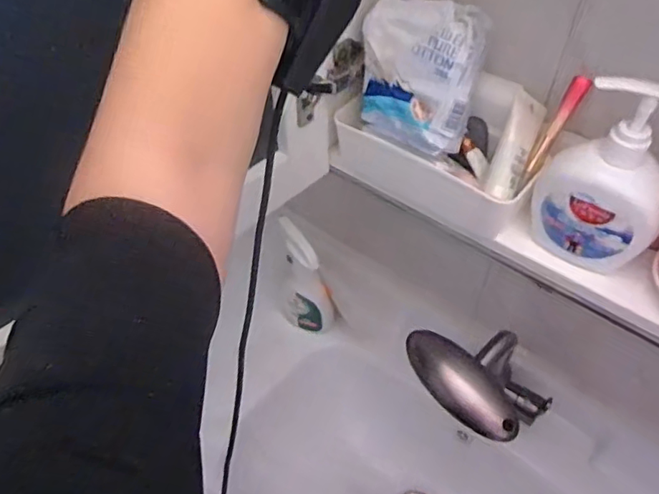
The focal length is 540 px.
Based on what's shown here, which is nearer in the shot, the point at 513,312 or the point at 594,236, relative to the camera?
the point at 594,236

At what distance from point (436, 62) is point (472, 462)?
608 mm

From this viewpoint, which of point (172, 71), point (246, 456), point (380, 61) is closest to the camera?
point (172, 71)

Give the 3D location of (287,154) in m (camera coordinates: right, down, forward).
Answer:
(-0.042, -0.093, 0.543)

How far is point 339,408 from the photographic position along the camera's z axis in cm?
87.0

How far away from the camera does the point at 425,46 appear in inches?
18.58

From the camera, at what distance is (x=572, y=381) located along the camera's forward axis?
0.739 metres

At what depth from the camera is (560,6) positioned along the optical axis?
0.464 m

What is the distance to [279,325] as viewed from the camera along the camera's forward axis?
0.868 m

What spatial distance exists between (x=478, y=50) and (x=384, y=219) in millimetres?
365

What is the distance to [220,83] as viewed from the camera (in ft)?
0.799

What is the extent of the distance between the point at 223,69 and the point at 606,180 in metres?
0.336

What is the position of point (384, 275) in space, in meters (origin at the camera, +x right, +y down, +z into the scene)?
(0.085, 0.044, 0.834)

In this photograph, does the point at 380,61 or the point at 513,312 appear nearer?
the point at 380,61

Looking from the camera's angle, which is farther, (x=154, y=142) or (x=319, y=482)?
(x=319, y=482)

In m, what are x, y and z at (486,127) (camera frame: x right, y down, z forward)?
(0.155, -0.118, 0.533)

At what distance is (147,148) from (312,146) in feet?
1.120

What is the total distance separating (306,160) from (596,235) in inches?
11.27

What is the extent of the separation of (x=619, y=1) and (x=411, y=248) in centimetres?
43.8

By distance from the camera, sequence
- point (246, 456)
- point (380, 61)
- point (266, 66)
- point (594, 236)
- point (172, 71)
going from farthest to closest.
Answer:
point (246, 456), point (380, 61), point (594, 236), point (266, 66), point (172, 71)

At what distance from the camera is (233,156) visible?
0.880ft

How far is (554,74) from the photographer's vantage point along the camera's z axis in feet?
1.648

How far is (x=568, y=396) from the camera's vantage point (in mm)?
744
